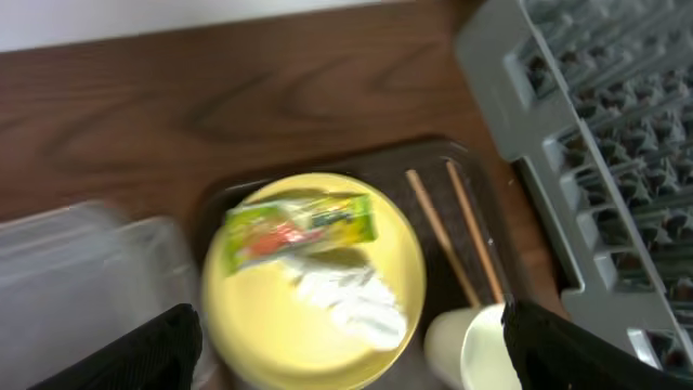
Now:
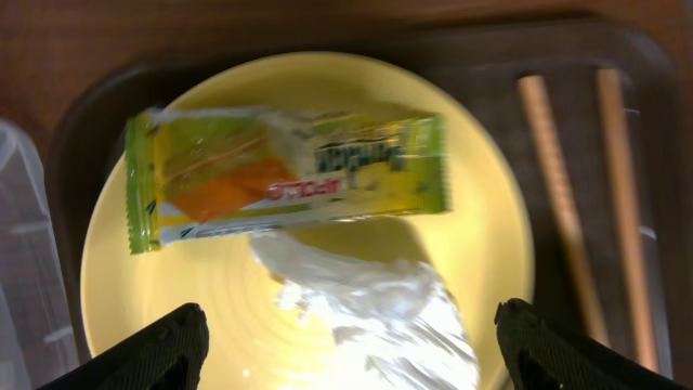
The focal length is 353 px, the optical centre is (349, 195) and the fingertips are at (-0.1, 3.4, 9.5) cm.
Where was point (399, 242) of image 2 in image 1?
[354, 255]
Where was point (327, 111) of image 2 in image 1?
[312, 199]
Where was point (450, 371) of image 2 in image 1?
[392, 321]
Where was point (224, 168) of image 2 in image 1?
[267, 231]
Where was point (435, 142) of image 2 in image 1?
[366, 207]
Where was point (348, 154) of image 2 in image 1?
[324, 218]
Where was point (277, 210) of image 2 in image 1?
[294, 248]
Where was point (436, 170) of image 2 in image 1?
[368, 221]
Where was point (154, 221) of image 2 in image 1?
[236, 258]
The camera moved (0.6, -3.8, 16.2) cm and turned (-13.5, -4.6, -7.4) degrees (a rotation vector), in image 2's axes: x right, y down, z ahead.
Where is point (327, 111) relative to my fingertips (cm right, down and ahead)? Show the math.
Same point in image 1: (312, 199)
Lens distortion: small
Corrected for the turn = (312, 199) rotated by (13.5, 4.6, 7.4) degrees = (345, 112)
Parallax in x = 345 - 327 = 18 px
Pixels from centre = 345 - 349 = -4 px
Depth = (focal length * move right - pixels from centre * move ahead) / parallax = (353 * 0.6 - (-4) * 16.2) / 18 = (211.8 - (-64.8)) / 18 = 276.6 / 18 = 15.4 cm
Right of the camera = (x - centre x) * depth / focal length = (327 - 349) * 15.4 / 353 = -1.0 cm
Down from the camera = (y - centre y) * depth / focal length = (111 - 195) * 15.4 / 353 = -3.7 cm
Offset = (right, down, depth) - fingertips = (-1.0, -3.7, 15.4) - (-0.1, 3.4, 9.5) = (-0.9, -7.1, 5.9) cm
Between the fingers? no
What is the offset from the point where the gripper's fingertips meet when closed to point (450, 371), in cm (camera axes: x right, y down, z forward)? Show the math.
Same point in image 1: (392, 321)
Lens distortion: small
Corrected for the turn = (392, 321) rotated by (13.5, 4.6, 7.4) degrees = (407, 240)
Parallax in y = 240 - 371 = -131 px
Pixels from centre = 240 - 195 = 45 px
Depth = (focal length * move down - pixels from centre * move ahead) / parallax = (353 * (-3.8) - 45 * 16.2) / (-131) = (-1341.4 - 729) / (-131) = -2070.4 / (-131) = 15.8 cm
Right of the camera = (x - centre x) * depth / focal length = (450 - 349) * 15.8 / 353 = 4.5 cm
Down from the camera = (y - centre y) * depth / focal length = (371 - 195) * 15.8 / 353 = 7.9 cm
Offset = (right, down, depth) - fingertips = (4.5, 7.9, 15.8) - (-0.1, 3.4, 9.5) = (4.6, 4.5, 6.3) cm
Between the fingers? no
